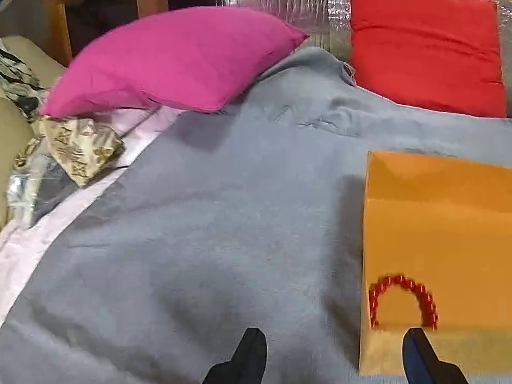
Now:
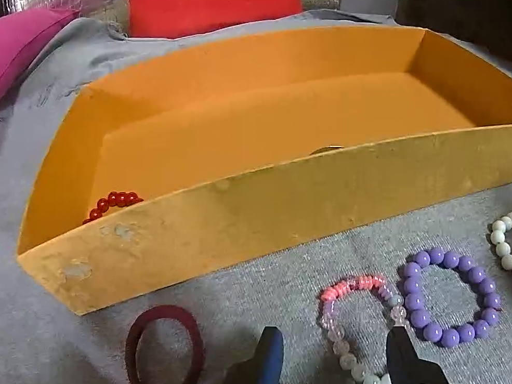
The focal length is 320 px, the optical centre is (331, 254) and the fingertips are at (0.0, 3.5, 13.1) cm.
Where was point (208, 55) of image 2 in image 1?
[467, 171]
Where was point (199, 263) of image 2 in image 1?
[480, 368]
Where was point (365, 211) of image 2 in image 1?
out of view
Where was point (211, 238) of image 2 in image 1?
[502, 358]
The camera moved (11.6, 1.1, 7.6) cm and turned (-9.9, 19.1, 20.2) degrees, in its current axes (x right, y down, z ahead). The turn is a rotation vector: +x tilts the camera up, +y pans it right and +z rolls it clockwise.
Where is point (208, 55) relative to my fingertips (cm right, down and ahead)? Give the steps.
Same point in image 1: (467, 171)
Lens distortion: too large to triangulate
Depth ≈ 23.0 cm
Right of the camera ≈ -11.1 cm
Down from the camera ≈ -17.7 cm
Offset = (right, down, depth) − fingertips = (-11.1, -17.7, 23.0) − (0.0, 3.5, 13.1) = (-11.1, -21.2, 9.9) cm
Would closing now pinch that exact spot? no
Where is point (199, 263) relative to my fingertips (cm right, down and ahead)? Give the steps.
Same point in image 1: (480, 368)
Lens distortion: too large to triangulate
Depth ≈ 15.5 cm
Right of the camera ≈ -6.8 cm
Down from the camera ≈ 0.5 cm
Offset = (right, down, depth) − fingertips = (-6.8, 0.5, 15.5) − (0.0, 3.5, 13.1) = (-6.8, -3.0, 2.4) cm
Would closing now pinch that exact spot? no
